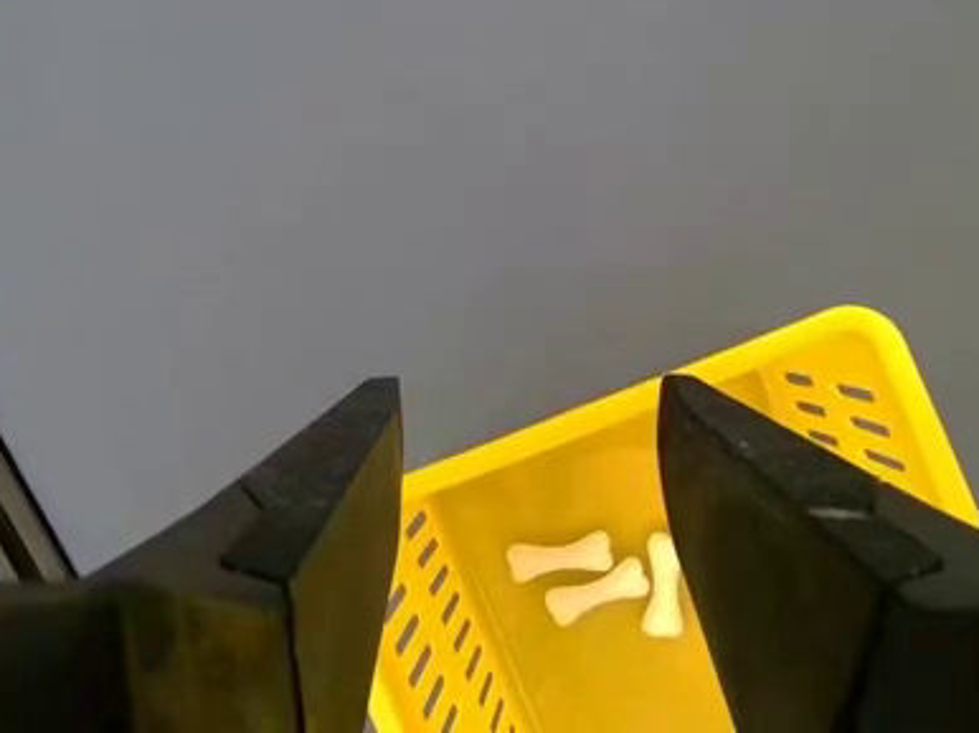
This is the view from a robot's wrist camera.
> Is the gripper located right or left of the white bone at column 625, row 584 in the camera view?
Left
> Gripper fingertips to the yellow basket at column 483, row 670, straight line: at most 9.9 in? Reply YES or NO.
YES
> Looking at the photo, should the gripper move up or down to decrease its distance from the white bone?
Down
